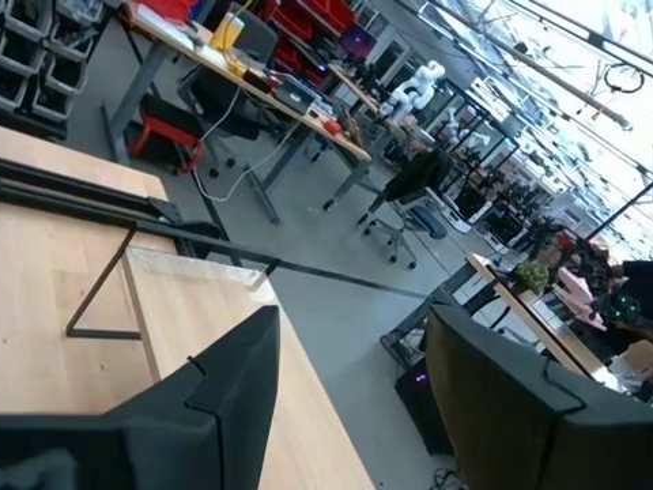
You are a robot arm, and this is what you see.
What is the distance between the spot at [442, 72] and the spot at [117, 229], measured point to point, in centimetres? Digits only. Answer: 343.0
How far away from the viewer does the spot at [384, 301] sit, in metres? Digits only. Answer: 3.427
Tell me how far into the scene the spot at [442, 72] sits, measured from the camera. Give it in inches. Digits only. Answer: 140.3
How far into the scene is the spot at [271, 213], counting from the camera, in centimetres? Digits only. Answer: 322.2
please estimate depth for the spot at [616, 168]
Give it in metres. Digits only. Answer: 4.421
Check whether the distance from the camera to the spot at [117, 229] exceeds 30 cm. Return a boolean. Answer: True
